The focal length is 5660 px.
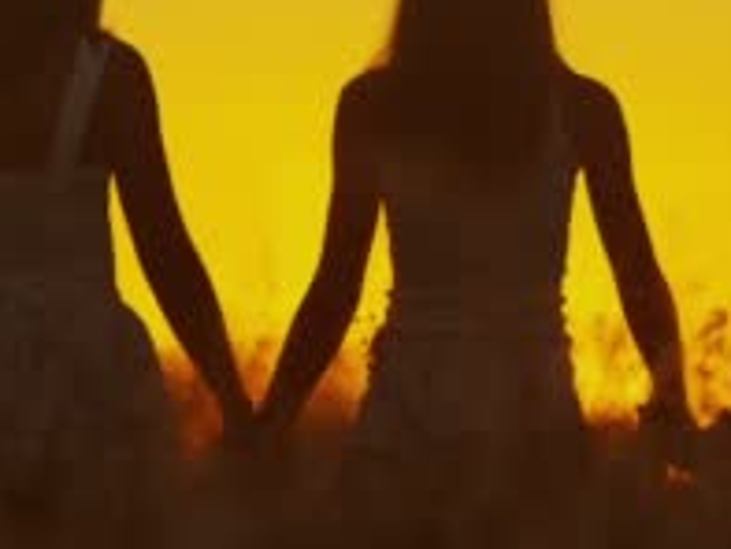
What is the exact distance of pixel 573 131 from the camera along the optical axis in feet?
40.8

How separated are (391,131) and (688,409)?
0.90 m

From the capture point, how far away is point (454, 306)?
40.7 feet

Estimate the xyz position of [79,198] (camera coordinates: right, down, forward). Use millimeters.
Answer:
(-620, -165, 12321)

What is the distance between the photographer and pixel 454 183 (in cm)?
1235

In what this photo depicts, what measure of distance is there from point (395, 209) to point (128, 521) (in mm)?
1372

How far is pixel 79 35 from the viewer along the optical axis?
1224cm

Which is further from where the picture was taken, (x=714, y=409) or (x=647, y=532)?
(x=714, y=409)

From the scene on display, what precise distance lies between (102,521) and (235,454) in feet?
3.39

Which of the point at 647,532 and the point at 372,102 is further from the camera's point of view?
the point at 372,102

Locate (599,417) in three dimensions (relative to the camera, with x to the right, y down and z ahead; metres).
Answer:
(0.52, 0.32, 12.50)

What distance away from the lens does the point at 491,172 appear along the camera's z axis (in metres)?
12.4

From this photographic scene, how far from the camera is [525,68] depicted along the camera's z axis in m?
12.4

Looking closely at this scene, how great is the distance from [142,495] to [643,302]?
150 cm

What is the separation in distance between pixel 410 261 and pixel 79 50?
87 cm

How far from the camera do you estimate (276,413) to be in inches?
498

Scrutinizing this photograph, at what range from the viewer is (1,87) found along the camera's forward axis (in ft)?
40.2

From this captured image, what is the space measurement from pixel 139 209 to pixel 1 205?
0.31 meters

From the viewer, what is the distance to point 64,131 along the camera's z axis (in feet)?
40.1

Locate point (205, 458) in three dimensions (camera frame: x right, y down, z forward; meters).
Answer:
(-0.35, 0.40, 12.39)
